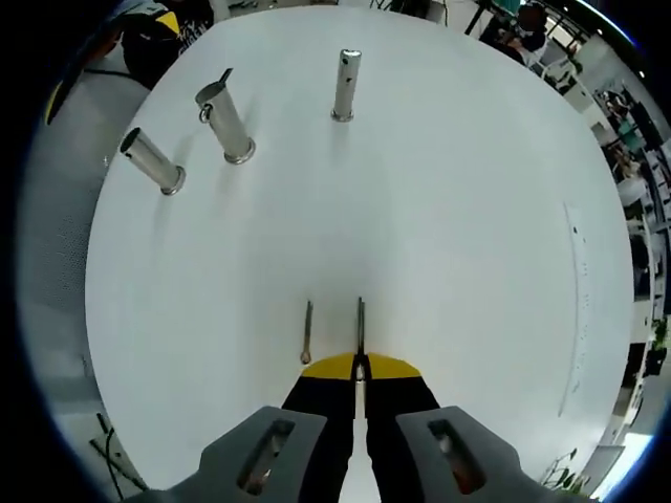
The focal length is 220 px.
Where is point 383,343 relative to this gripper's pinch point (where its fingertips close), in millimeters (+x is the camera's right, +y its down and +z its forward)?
(17, -9, 5)

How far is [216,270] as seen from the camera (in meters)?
0.126

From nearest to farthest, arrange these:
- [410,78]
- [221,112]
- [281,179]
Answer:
[221,112] → [281,179] → [410,78]

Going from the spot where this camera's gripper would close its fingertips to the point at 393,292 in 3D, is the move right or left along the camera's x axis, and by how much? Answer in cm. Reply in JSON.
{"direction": "right", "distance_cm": 2.4}

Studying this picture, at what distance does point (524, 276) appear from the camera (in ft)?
0.500

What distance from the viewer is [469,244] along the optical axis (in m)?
0.149

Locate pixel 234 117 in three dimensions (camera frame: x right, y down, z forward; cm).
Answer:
(-7.1, -8.6, 10.4)

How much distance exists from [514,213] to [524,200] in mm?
29

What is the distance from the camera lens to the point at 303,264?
5.25 inches

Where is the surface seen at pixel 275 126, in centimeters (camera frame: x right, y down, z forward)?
(-5.9, -10.5, 14.9)

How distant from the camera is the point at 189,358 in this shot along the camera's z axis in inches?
4.42

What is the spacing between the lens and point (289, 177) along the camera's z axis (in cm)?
14.2

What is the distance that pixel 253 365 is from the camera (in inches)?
4.66

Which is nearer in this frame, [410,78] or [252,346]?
[252,346]

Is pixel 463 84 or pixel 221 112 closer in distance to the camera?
pixel 221 112

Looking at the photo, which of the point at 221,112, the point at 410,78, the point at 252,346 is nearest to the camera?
the point at 221,112

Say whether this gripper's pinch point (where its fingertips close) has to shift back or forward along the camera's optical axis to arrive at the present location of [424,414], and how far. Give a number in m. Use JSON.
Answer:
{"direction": "back", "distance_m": 0.072}

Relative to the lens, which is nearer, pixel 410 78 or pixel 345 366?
pixel 345 366

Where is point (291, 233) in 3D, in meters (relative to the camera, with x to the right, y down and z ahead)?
(-0.036, -0.015, 0.136)

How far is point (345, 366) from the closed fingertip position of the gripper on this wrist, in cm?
3.5

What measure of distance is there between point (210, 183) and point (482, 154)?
0.774 ft

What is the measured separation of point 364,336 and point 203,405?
0.127 meters

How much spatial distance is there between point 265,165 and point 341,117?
0.071m

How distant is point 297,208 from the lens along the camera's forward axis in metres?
0.139

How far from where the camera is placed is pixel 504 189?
165 millimetres

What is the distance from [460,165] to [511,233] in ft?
0.242

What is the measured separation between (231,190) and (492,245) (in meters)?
0.200
